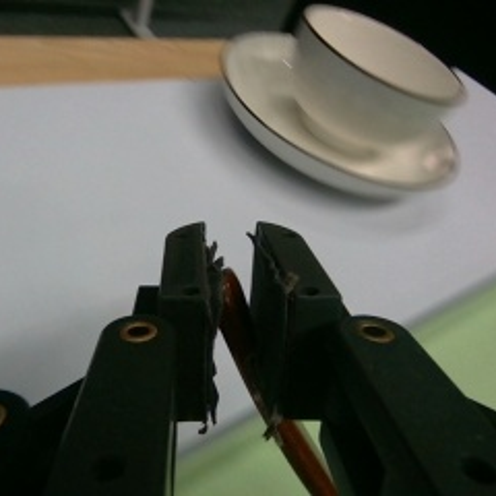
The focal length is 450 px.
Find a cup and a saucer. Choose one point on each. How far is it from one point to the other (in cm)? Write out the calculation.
Cup: at (379, 89), depth ~ 25.6 cm
Saucer: at (412, 168), depth ~ 31.2 cm
Gap across the image ~ 5.9 cm
Depth gap = 31.2 - 25.6 = 5.6 cm
Straight-line distance = sqrt(gap across the image**2 + depth gap**2) = sqrt(5.9**2 + 5.6**2) = 8.1 cm
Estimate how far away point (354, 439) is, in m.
0.068
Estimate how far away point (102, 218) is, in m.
0.227
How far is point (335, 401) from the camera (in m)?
0.076
